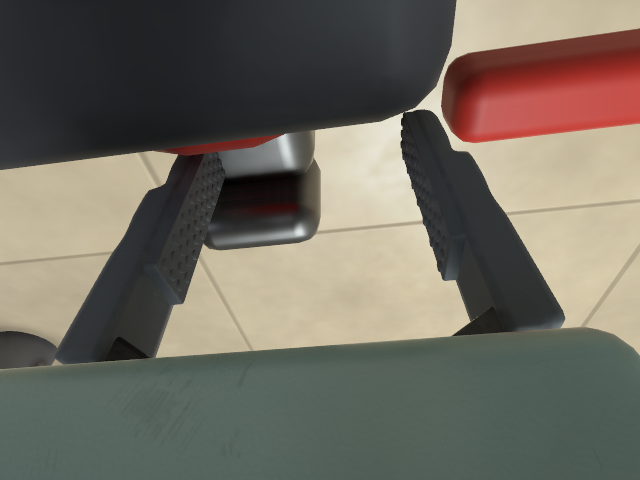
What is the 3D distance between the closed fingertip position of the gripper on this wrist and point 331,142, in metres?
0.248

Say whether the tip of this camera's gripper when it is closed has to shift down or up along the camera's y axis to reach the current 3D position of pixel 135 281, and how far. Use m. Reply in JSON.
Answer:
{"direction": "down", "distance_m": 0.047}

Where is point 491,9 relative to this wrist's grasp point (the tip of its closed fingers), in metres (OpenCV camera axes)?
(0.143, -0.149, 0.155)

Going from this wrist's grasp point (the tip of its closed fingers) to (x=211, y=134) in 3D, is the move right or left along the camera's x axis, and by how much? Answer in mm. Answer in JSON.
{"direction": "left", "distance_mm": 18}

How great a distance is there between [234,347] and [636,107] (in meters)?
0.663

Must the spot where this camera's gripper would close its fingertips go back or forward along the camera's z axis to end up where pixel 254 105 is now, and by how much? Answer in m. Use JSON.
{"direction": "back", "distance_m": 0.064}

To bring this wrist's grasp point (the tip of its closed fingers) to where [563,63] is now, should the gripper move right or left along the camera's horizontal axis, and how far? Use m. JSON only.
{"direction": "right", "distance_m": 0.090}

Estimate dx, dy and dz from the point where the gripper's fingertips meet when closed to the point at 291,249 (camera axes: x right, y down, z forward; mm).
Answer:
(-35, 50, 353)

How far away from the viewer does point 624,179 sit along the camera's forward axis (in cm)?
40.0

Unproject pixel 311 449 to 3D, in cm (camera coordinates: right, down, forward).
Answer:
(-0.1, 2.1, 3.5)

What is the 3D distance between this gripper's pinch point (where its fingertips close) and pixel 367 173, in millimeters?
274

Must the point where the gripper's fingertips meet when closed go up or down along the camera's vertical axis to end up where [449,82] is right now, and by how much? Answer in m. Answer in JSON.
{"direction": "up", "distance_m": 0.026}

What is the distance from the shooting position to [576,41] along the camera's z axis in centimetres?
13.3

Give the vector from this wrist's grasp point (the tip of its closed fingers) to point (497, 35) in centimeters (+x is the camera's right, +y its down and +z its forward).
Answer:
(15.4, -13.5, 16.8)

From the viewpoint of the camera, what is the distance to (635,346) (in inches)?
26.30

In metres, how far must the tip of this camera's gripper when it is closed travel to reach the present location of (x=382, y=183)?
0.287

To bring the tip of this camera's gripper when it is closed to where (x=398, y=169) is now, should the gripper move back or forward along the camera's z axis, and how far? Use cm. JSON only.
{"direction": "forward", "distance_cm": 26.2}

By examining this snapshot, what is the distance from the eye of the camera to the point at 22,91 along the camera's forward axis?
63mm

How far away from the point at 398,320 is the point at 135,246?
56.8 cm
